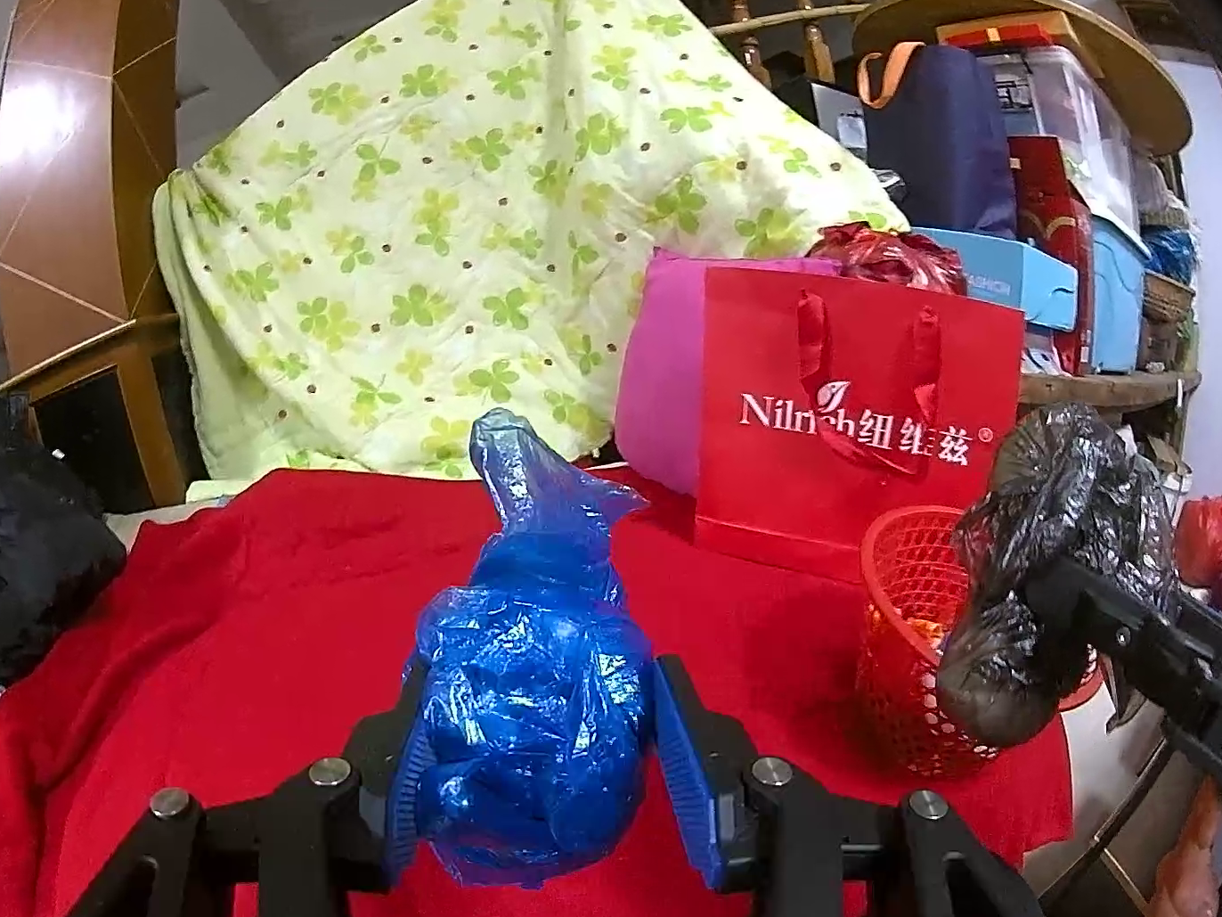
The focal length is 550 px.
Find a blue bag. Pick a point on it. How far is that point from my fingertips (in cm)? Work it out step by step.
Where the fingertips would meet: at (541, 671), depth ≈ 13.1 cm
Blue bag: at (536, 702), depth ≈ 9.7 cm
Forward = object depth − fingertip depth = 9.7 − 13.1 = -3.4 cm
Right of the fingertips ≈ -0.1 cm
Down from the fingertips ≈ -0.3 cm
Distance = √(forward² + right² + down²) = √((-3.4)² + (-0.1)² + (-0.3)²) = 3.4 cm
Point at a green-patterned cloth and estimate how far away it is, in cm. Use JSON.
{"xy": [422, 240], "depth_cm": 101.7}
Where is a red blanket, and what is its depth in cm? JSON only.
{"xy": [255, 626], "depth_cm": 60.5}
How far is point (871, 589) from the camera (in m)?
0.318
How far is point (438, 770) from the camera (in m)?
0.091
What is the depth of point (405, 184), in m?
0.967
